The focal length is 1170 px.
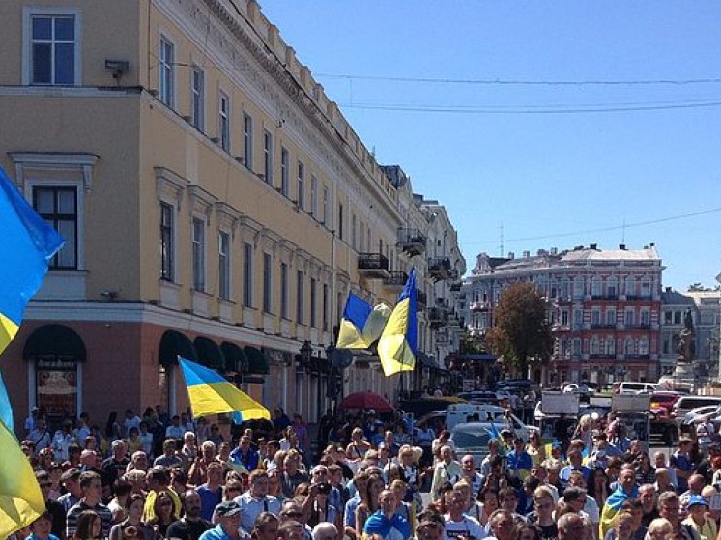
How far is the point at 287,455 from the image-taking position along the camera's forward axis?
43.5ft

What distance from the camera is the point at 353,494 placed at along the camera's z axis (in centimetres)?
1204

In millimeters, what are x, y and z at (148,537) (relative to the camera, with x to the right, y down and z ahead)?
(-1859, 2345, 10202)

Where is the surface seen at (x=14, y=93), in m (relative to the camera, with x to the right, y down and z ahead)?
(-7.35, -3.75, 24.70)

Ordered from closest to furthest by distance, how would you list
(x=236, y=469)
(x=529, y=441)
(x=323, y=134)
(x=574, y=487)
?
(x=574, y=487), (x=236, y=469), (x=529, y=441), (x=323, y=134)

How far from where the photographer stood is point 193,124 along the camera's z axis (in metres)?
29.0

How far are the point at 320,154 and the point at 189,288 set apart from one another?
18.0 metres

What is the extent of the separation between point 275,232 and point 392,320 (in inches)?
760

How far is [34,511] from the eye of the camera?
6590 mm

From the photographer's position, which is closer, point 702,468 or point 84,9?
point 702,468

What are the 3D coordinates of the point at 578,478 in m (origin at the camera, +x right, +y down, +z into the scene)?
(2.28, 2.18, 12.20)

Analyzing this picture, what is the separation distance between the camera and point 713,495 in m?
11.0

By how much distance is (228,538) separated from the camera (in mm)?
9080

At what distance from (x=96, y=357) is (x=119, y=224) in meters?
2.89

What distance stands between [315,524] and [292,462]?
186 centimetres

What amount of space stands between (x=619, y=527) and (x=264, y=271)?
2738 centimetres

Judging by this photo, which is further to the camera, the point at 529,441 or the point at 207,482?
the point at 529,441

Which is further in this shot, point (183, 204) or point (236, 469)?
point (183, 204)

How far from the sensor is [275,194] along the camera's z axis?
37307 mm

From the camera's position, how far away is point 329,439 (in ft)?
86.7

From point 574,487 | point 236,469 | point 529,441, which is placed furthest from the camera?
point 529,441

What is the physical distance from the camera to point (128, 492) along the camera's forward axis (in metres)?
10.4

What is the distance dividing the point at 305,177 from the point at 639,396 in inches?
582
